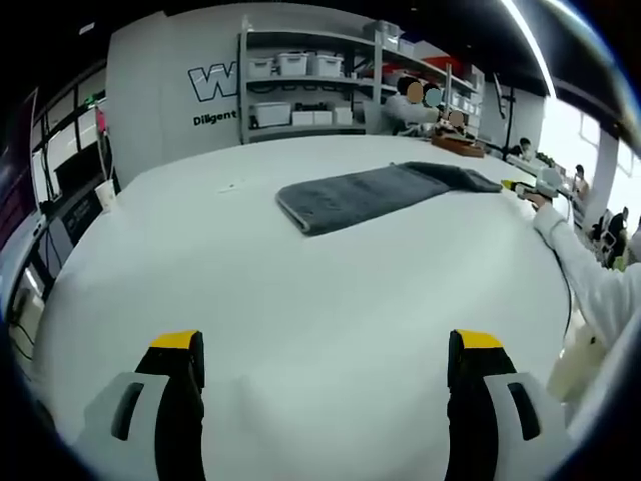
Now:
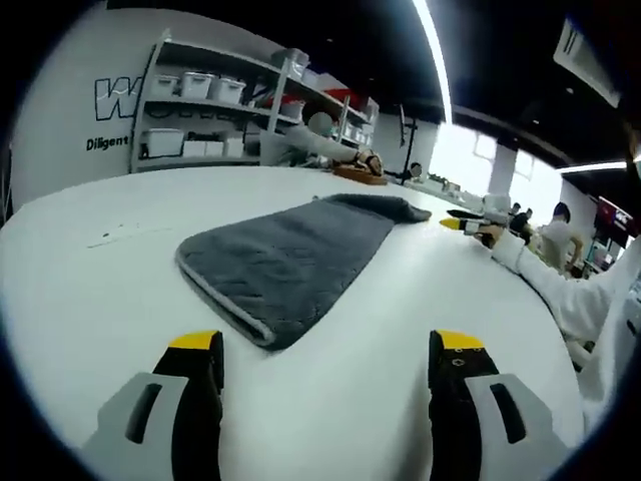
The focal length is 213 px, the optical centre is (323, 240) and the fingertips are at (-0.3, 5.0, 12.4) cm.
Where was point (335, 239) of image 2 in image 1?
[385, 194]
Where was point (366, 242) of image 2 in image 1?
[409, 198]
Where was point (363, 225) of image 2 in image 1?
[417, 188]
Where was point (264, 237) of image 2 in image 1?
[333, 188]
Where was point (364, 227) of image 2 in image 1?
[416, 189]
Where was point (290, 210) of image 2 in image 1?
[366, 173]
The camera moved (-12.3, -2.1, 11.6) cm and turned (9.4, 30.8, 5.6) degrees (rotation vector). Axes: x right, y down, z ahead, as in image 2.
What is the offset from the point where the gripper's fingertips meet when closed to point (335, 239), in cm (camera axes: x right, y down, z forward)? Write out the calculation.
Same point in image 1: (385, 194)
Lens distortion: small
Corrected for the turn = (385, 194) rotated by (-9.4, -30.8, -5.6) degrees = (264, 231)
Parallax in x = 264 - 335 = -71 px
Pixels from centre = 264 - 323 = -59 px
Depth = (focal length * move right - pixels from centre * move ahead) / parallax = (213 * (-12.3) - (-59) * 11.6) / (-71) = (-2619.9 - (-684.4)) / (-71) = -1935.5 / (-71) = 27.3 cm
Right of the camera = (x - centre x) * depth / focal length = (335 - 323) * 27.3 / 213 = 1.5 cm
Down from the camera = (y - centre y) * depth / focal length = (239 - 240) * 27.3 / 213 = -0.1 cm
Offset = (right, down, depth) - fingertips = (1.5, -0.1, 27.3) - (-0.3, 5.0, 12.4) = (1.8, -5.1, 14.9) cm
Would the fingertips close on that exact spot? no
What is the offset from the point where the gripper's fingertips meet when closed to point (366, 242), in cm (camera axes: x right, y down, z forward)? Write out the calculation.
Same point in image 1: (409, 198)
Lens distortion: too large to triangulate
Estimated depth: about 29.4 cm
Right of the camera = (x - centre x) * depth / focal length = (366 - 323) * 29.4 / 213 = 5.9 cm
Down from the camera = (y - centre y) * depth / focal length = (242 - 240) * 29.4 / 213 = 0.3 cm
Offset = (right, down, depth) - fingertips = (5.9, 0.3, 29.4) - (-0.3, 5.0, 12.4) = (6.2, -4.7, 17.0) cm
Would the fingertips close on that exact spot? no
